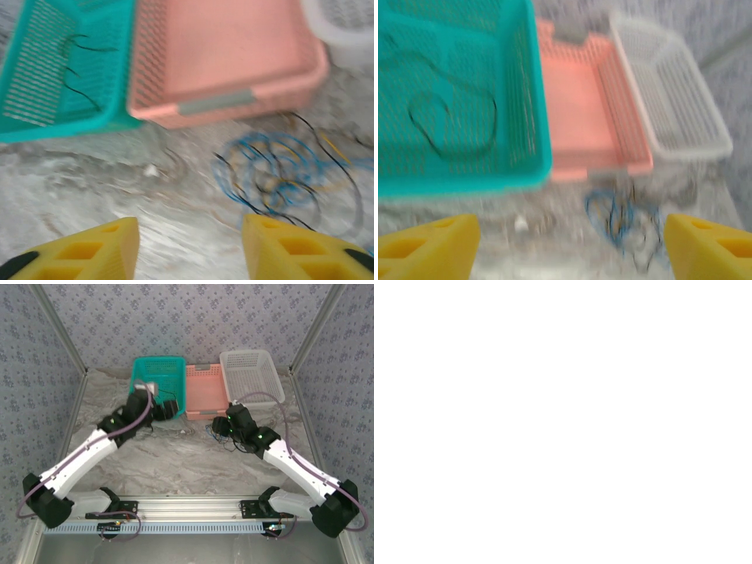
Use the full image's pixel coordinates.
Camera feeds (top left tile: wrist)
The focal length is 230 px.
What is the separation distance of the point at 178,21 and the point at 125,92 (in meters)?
0.201

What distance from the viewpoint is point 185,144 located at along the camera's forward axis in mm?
324

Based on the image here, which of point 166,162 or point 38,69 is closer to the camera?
point 166,162

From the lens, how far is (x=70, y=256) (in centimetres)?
6.9

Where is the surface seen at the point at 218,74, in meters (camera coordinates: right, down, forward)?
(0.044, -0.096, 0.333)

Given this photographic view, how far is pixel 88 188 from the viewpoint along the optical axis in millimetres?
370

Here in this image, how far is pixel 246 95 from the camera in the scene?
219 millimetres

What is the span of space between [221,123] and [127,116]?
12.7cm

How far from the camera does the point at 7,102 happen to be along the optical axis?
374 mm

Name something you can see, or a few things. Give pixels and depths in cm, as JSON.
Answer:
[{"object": "pink tray", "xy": [280, 88], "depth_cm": 20.8}, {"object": "desk", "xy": [87, 192], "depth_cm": 36.8}]

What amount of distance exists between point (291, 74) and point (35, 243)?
0.478 m

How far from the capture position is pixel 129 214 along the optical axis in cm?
32.6

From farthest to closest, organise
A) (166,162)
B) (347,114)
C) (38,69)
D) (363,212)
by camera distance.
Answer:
(38,69)
(166,162)
(347,114)
(363,212)

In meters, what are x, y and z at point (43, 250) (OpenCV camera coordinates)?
(-0.042, 0.032, 0.065)

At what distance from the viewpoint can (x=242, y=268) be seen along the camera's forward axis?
0.823ft

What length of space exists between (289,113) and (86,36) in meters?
0.444

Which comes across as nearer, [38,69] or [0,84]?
[0,84]

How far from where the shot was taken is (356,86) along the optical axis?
258 mm
